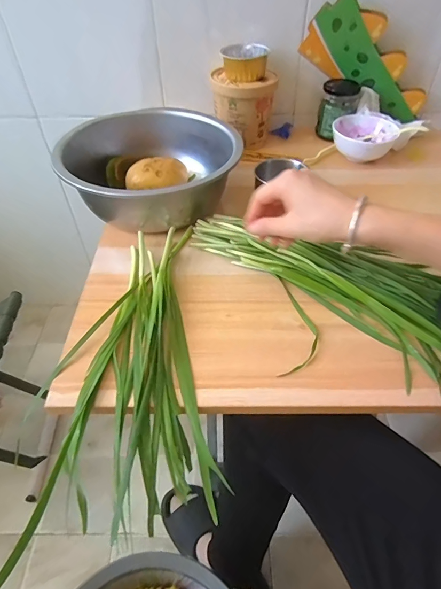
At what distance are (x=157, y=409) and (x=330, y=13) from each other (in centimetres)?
65.6

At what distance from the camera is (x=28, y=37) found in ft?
2.195

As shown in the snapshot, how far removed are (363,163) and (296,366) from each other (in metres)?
0.451

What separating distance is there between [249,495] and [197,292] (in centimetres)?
43.4

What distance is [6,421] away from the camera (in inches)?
37.94

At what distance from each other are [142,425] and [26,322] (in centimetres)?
95.0

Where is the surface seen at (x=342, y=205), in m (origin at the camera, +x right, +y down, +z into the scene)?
(0.106, -0.077, 0.325)

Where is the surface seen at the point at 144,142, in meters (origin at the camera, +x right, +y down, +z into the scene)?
(-0.124, -0.246, 0.608)

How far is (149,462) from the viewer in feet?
1.037

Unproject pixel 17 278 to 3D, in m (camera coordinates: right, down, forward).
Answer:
(-0.614, -0.048, 1.136)

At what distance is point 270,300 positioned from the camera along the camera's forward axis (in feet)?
1.434

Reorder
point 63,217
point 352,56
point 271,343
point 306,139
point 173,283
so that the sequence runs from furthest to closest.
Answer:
point 63,217
point 306,139
point 352,56
point 173,283
point 271,343

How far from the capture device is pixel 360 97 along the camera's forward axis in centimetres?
67.5

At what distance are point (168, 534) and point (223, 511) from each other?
0.166 m

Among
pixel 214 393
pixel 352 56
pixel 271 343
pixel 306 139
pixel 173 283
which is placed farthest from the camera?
pixel 306 139

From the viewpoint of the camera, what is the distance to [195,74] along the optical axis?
0.691 m

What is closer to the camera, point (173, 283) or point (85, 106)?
point (173, 283)

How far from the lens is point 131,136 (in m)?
0.597

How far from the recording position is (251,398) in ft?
1.153

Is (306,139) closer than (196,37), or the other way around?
(196,37)

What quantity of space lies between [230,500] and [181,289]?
1.427ft

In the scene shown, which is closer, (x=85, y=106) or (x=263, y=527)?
(x=263, y=527)

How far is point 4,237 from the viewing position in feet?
3.381
